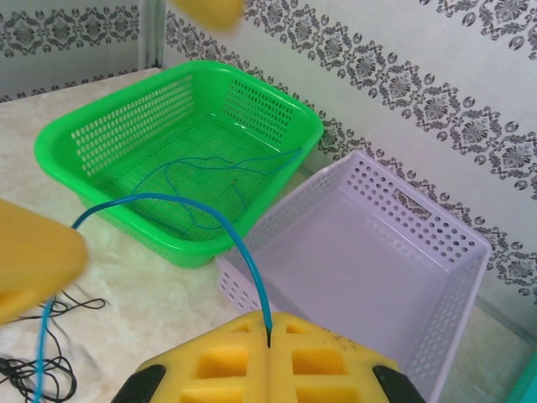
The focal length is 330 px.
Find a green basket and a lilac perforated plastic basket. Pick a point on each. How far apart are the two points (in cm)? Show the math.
Green basket: pixel (205, 111), depth ~ 62.7 cm
Lilac perforated plastic basket: pixel (358, 256), depth ~ 50.4 cm
Difference in the image plane ~ 36.3 cm
Depth difference = 62.7 - 50.4 = 12.3 cm
Total distance = sqrt(difference in the image plane**2 + depth difference**2) = sqrt(36.3**2 + 12.3**2) = 38.3 cm
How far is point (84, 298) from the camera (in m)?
0.36
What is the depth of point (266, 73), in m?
0.60
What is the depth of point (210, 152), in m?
0.57
